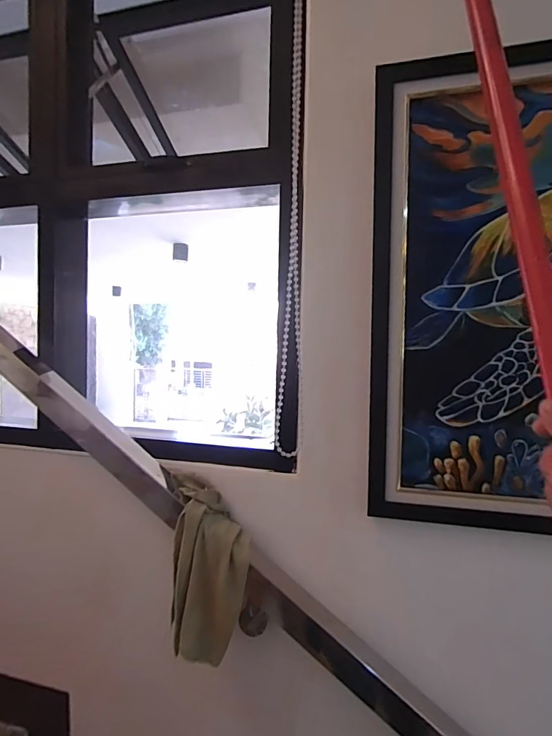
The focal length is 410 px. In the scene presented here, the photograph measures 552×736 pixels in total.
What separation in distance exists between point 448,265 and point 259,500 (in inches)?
20.30

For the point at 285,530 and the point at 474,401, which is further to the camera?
the point at 285,530

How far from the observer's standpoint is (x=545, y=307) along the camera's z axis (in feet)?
1.069

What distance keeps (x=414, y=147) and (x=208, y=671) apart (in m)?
1.286

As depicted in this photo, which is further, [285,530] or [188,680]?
[188,680]

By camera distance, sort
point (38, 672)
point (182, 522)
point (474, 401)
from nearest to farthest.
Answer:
1. point (474, 401)
2. point (182, 522)
3. point (38, 672)

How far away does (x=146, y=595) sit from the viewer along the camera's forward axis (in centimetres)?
119.9

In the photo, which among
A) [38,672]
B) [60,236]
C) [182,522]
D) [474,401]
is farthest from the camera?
[38,672]

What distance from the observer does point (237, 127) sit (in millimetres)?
1251

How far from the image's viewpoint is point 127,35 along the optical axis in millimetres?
955

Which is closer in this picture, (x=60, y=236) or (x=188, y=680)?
(x=60, y=236)

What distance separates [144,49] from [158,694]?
63.89 inches

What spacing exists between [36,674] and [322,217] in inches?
51.85

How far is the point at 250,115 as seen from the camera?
1.242 m

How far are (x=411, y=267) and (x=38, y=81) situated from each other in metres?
0.857

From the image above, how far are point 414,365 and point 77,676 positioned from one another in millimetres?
1177

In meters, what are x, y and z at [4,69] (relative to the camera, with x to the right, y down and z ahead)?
(-0.767, -0.843, 1.153)

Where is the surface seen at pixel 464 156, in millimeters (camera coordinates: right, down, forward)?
(281, -315, 607)

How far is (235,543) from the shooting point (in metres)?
0.677

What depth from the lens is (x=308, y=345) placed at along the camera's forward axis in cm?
74.3

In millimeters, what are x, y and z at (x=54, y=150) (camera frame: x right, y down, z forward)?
(-461, -452, 848)

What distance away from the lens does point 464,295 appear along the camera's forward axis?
2.045ft

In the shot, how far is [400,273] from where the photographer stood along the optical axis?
63.1cm
